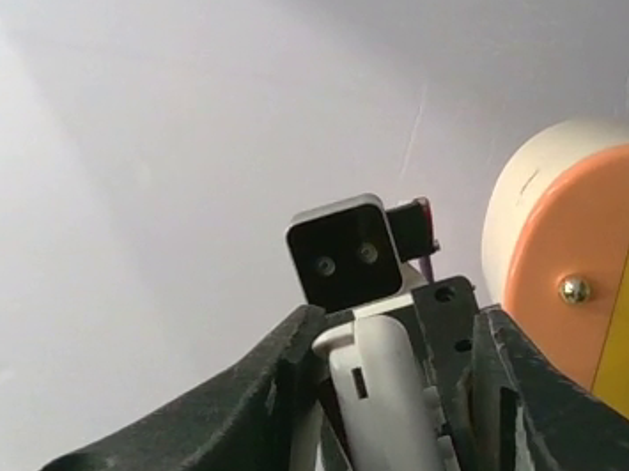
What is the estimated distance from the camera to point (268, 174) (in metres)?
0.757

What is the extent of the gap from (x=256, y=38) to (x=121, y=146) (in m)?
0.164

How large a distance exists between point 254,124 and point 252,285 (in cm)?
15.5

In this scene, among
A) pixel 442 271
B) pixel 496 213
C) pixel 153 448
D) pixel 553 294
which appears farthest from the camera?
pixel 442 271

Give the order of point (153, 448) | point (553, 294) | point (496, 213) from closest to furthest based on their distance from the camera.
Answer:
1. point (153, 448)
2. point (553, 294)
3. point (496, 213)

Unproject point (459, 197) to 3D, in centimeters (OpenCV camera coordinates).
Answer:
(14.4, -3.8, 74.9)

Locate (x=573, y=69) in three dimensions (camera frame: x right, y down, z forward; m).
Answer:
(0.264, -0.170, 0.755)

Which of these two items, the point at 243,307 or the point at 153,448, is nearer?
the point at 153,448

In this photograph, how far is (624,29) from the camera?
756 millimetres

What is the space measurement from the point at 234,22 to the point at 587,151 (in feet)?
1.286

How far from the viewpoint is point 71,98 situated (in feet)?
2.519

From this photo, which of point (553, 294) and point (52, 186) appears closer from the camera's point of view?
point (553, 294)

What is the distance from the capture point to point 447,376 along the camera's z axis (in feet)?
0.778

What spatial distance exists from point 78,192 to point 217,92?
0.519 feet

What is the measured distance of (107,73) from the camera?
0.768 m

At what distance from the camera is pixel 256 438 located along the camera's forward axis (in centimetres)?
9.5

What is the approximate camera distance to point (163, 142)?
0.762 metres

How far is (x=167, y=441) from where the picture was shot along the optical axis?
0.086 meters

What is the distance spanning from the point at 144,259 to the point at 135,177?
7.8 cm

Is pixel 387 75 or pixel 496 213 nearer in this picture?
pixel 496 213

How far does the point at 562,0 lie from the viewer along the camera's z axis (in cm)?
76.0

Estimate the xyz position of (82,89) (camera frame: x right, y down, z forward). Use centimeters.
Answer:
(-21.5, -13.8, 76.8)

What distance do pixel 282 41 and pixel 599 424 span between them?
716 mm
